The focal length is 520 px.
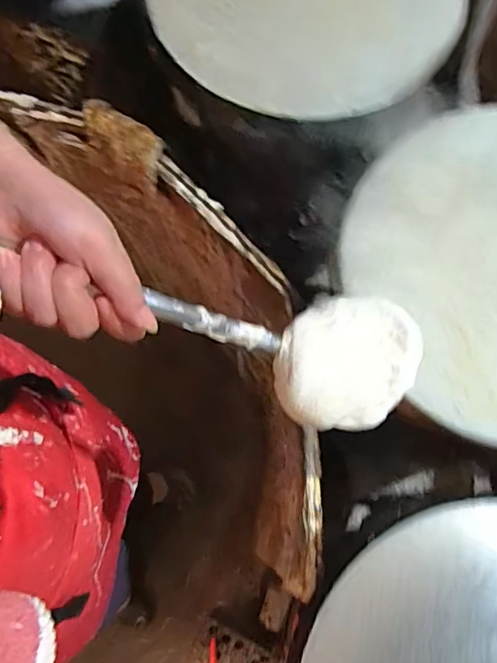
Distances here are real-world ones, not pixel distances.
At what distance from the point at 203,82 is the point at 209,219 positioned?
0.149 metres

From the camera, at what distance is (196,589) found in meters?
1.286

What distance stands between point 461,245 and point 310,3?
354 millimetres

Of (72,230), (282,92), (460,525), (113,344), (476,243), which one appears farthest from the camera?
(113,344)

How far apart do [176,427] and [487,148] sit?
3.015 ft

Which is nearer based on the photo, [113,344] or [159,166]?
[159,166]

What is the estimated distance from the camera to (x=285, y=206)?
884 mm

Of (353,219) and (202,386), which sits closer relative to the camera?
(353,219)

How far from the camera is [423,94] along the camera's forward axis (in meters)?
0.649

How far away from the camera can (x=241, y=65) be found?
2.214ft

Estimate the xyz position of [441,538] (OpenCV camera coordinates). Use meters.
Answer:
(0.183, 0.197, 0.463)

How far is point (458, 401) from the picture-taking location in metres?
0.516

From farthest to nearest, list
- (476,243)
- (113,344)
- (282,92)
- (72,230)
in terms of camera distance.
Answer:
(113,344)
(282,92)
(476,243)
(72,230)

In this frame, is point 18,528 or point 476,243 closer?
point 18,528

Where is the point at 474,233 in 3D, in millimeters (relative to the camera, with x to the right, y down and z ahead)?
(243, -99, 583)

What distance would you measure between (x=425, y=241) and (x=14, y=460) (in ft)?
1.490

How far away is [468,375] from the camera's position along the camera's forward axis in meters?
0.524

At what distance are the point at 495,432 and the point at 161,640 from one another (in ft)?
3.537

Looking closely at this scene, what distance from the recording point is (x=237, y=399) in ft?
4.246

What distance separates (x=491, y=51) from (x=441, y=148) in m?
1.081

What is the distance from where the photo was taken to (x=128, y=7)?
0.834m

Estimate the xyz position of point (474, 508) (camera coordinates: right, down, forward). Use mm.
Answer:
(217, 172, 476)

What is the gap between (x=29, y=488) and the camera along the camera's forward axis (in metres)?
0.384
